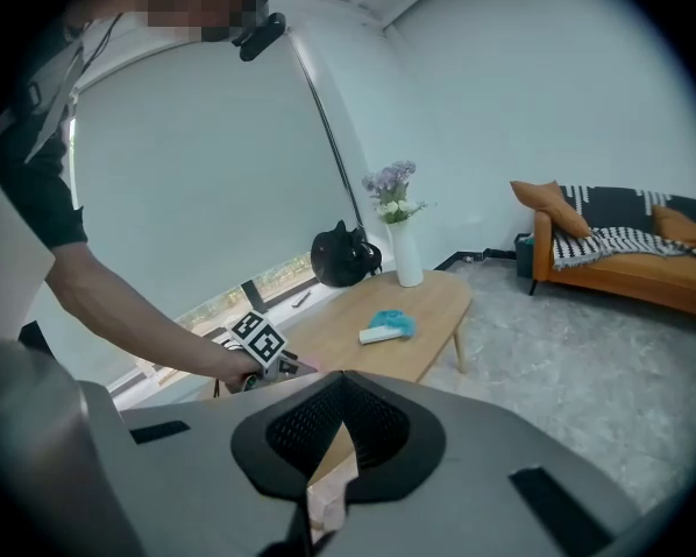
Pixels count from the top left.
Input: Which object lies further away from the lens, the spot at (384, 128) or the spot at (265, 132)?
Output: the spot at (384, 128)
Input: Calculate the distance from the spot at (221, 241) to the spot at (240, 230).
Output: 124 mm
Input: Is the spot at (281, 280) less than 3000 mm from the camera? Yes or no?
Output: yes
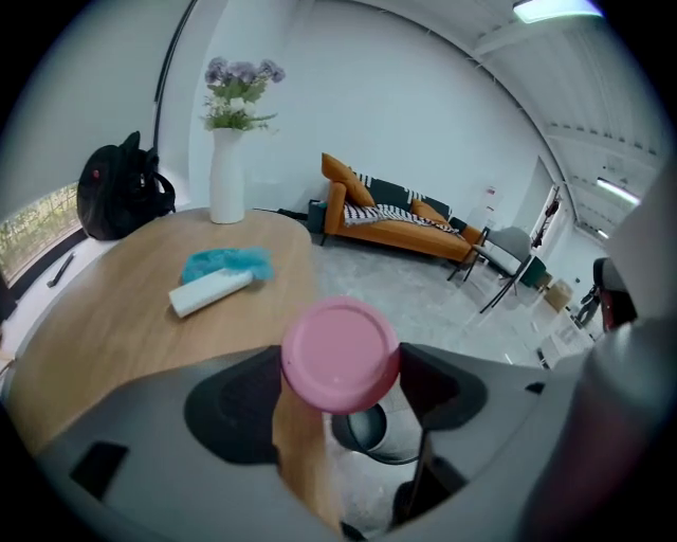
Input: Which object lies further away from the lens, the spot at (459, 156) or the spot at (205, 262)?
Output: the spot at (459, 156)
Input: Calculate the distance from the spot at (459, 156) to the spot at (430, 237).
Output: 1283 mm
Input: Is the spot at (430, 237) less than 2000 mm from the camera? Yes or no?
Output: yes
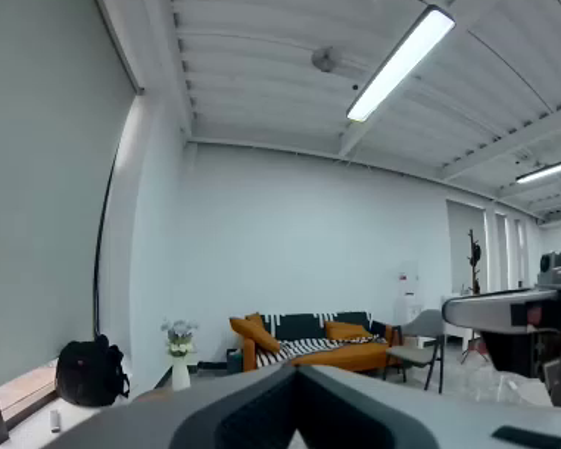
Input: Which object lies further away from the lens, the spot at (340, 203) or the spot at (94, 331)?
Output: the spot at (340, 203)
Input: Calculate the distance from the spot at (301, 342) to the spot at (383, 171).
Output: 2677 mm
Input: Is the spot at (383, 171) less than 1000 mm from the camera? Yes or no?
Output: no
